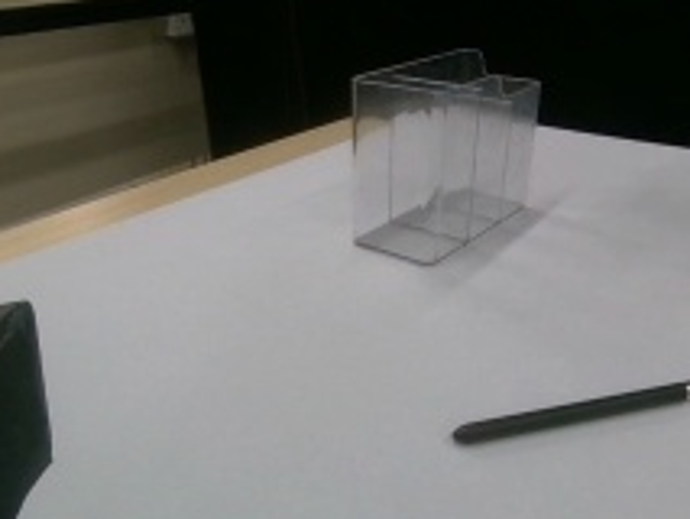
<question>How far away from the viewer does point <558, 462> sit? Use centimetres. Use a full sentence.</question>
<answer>Point <558, 462> sits 25.7 cm from the camera.</answer>
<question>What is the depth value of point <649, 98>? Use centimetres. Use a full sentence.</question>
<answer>The distance from the camera to point <649, 98> is 96.1 cm.</answer>
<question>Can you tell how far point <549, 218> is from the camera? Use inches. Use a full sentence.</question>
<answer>Relative to the camera, point <549, 218> sits at a depth of 18.4 in.</answer>
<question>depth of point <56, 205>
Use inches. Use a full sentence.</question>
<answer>The distance between the lens and point <56, 205> is 65.5 in.</answer>
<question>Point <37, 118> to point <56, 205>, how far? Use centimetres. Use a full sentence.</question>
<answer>Taking depth into account, point <37, 118> and point <56, 205> are 21.5 cm apart.</answer>
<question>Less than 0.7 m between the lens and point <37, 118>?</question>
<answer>No</answer>
